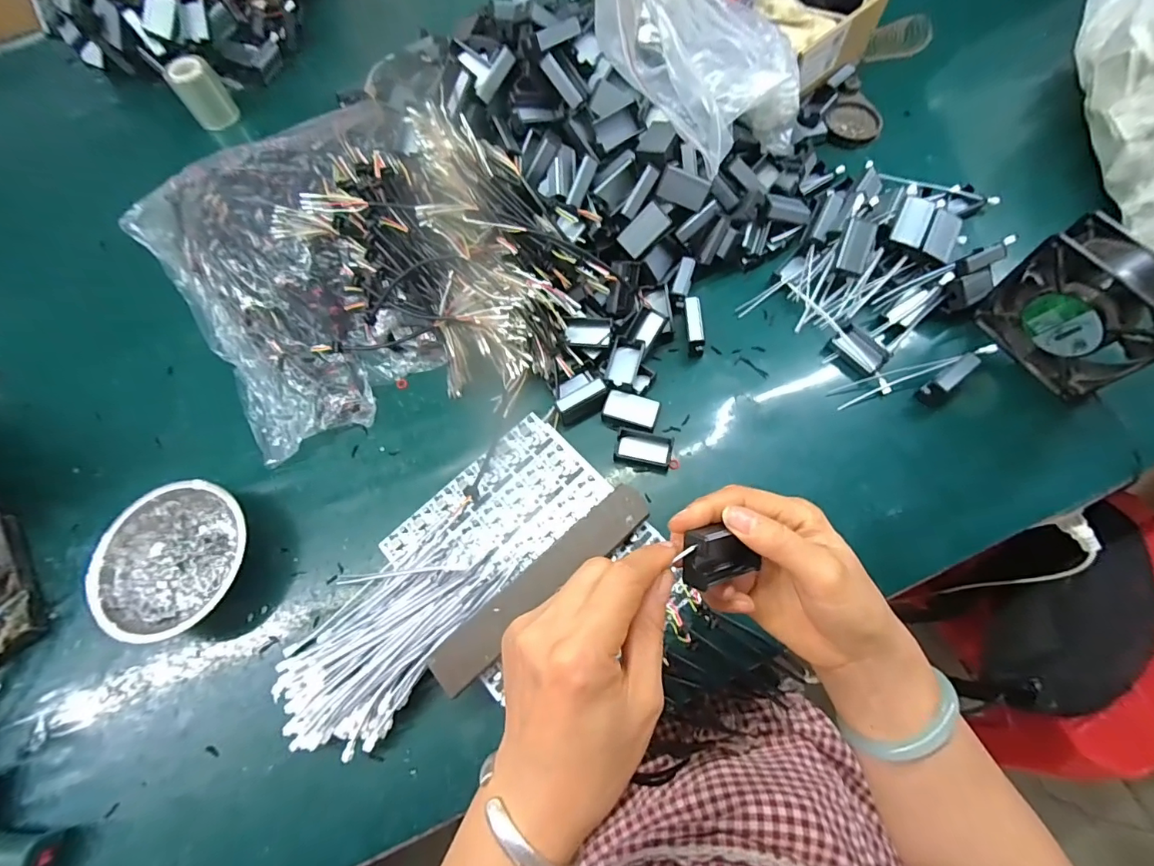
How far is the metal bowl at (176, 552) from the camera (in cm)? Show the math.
Edge pixels: (165, 485), (165, 640)
Physical size ≈ 13.5 cm
Size in pixels = 640 − 485 = 155 px
Focal length ≈ 490 px
Distance = focal length × physical size ÷ size in pixels = 490 × 13.5 ÷ 155 = 42.7 cm
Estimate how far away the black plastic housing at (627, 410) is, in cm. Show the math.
Edge pixels: (603, 404), (657, 418)
Physical size ≈ 5.4 cm
Size in pixels = √((657 − 603)² + (418 − 404)²) = 56 px
Distance = focal length × physical size ÷ size in pixels = 490 × 5.4 ÷ 56 = 47.2 cm
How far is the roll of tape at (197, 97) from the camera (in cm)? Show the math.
Edge pixels: (176, 58), (230, 127)
Physical size ≈ 11.5 cm
Size in pixels = √((230 − 176)² + (127 − 58)²) = 88 px
Distance = focal length × physical size ÷ size in pixels = 490 × 11.5 ÷ 88 = 64.0 cm
